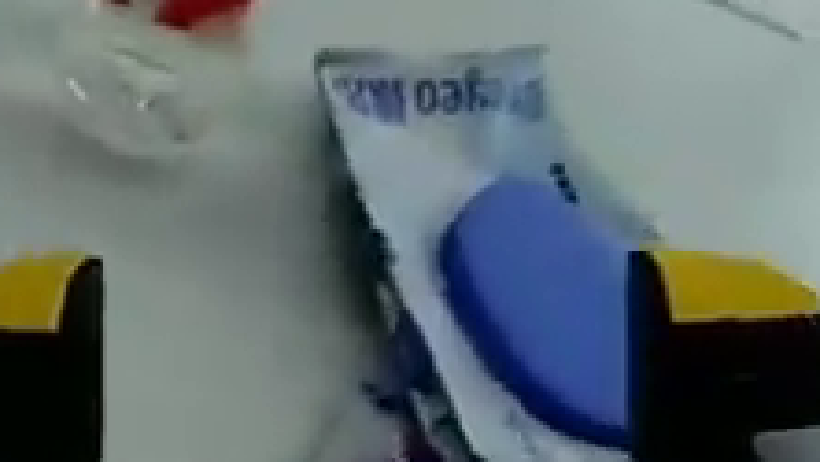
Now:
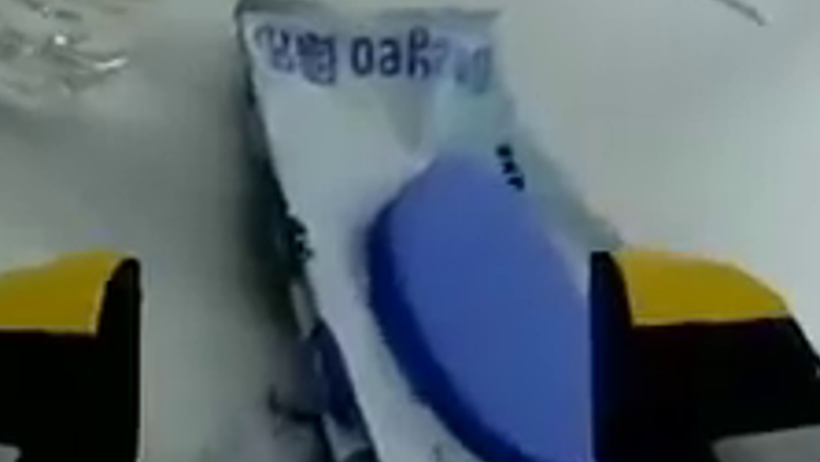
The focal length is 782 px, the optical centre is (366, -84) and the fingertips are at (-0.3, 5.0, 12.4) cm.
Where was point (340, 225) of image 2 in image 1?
[416, 235]
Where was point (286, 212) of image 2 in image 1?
[370, 227]
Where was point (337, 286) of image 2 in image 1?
[418, 283]
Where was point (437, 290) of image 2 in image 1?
[504, 285]
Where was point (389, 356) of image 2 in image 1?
[465, 340]
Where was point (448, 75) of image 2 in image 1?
[503, 107]
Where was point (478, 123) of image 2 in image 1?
[533, 146]
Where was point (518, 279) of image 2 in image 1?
[575, 274]
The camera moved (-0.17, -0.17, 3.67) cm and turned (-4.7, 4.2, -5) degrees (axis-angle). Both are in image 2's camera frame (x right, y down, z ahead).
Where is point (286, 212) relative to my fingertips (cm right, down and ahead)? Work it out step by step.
Match in image 1: (370, 227)
Lens distortion: large, but it has little effect on this depth
Without the rotation = (370, 227) rotated by (4.7, -4.2, 5) degrees = (290, 153)
Parallax in y = 153 - 212 = -59 px
Pixels from centre = 153 - (-84) = 237 px
Depth = (focal length × move down - pixels from centre × move ahead) / parallax = (782 × (-0.17) - 237 × 3.67) / (-59) = (-132.94 - 869.79) / (-59) = -1002.73 / (-59) = 17.0 cm
Right of the camera ≈ -1.8 cm
Down from the camera ≈ 6.7 cm
From the fingertips = (right, down, depth) - fingertips = (-1.8, 6.7, 17.0) - (-0.3, 5.0, 12.4) = (-1.5, 1.7, 4.6) cm
Between the fingers? no
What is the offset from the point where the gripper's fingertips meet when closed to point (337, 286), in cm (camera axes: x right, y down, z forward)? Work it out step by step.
Match in image 1: (418, 283)
Lens distortion: large, but it has little effect on this depth
Without the rotation = (418, 283) rotated by (4.7, -4.2, 5) degrees = (332, 208)
Parallax in y = 208 - 286 = -78 px
Pixels from centre = 208 - (-84) = 292 px
Depth = (focal length × move down - pixels from centre × move ahead) / parallax = (782 × (-0.17) - 292 × 3.67) / (-78) = (-132.94 - 1071.64) / (-78) = -1204.58 / (-78) = 15.4 cm
Right of the camera ≈ -0.6 cm
Down from the camera ≈ 7.9 cm
From the fingertips = (right, down, depth) - fingertips = (-0.6, 7.9, 15.4) - (-0.3, 5.0, 12.4) = (-0.3, 2.9, 3.0) cm
Between the fingers? no
